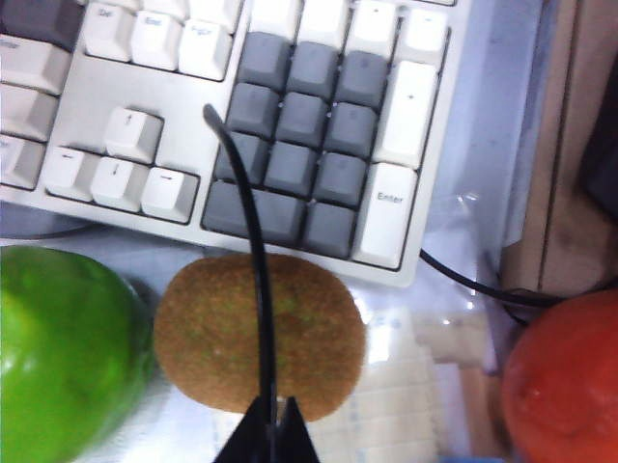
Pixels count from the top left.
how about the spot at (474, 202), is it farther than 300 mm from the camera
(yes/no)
No
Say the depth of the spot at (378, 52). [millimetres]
Around 162 mm
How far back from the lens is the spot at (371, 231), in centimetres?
Around 15.5 cm
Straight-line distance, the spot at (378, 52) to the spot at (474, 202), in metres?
Around 0.080 m
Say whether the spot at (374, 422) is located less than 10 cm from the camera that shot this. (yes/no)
No
